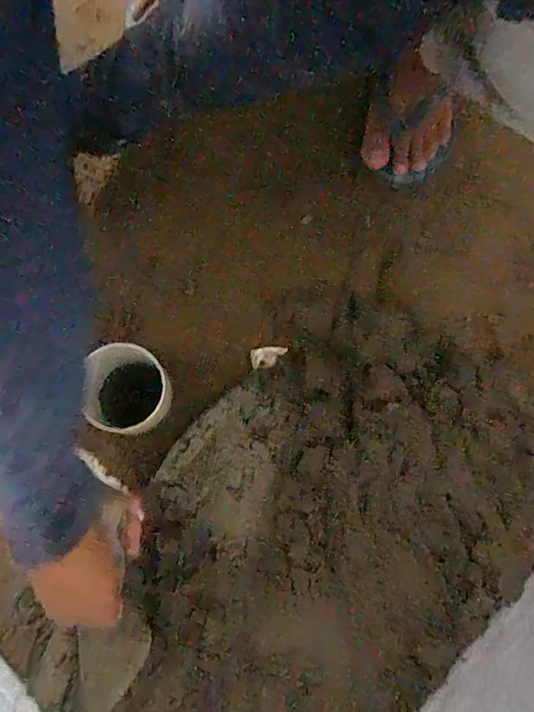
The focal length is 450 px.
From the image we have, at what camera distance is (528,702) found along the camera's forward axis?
362 mm

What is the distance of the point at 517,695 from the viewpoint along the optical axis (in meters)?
0.375

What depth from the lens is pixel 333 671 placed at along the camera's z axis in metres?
0.446

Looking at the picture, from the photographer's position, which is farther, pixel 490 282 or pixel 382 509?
pixel 490 282

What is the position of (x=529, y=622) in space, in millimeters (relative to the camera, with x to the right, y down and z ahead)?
(245, 249, 419)

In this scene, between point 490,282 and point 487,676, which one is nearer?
point 487,676

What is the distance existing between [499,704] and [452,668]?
0.216 feet

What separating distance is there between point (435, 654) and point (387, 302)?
0.377 meters

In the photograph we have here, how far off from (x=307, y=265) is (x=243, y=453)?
0.231 m

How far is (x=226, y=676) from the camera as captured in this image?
44.5 cm

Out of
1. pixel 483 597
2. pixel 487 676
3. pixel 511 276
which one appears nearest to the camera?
pixel 487 676

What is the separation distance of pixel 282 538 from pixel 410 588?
0.451 ft

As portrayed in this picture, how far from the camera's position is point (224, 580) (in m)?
0.461

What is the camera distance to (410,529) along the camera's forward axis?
46.4 centimetres

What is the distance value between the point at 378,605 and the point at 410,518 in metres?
0.091

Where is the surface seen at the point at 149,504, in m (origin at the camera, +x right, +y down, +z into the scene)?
(-0.124, 0.158, 0.477)

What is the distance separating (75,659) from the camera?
45.0 cm

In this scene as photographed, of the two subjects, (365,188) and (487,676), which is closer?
(487,676)

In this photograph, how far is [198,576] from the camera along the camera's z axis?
1.505 ft

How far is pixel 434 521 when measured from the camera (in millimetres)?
469

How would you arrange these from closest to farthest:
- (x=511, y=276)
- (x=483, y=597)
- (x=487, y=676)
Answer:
(x=487, y=676) → (x=483, y=597) → (x=511, y=276)

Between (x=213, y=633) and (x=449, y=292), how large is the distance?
0.464 meters

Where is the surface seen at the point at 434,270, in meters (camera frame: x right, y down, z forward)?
(0.206, -0.105, 0.550)
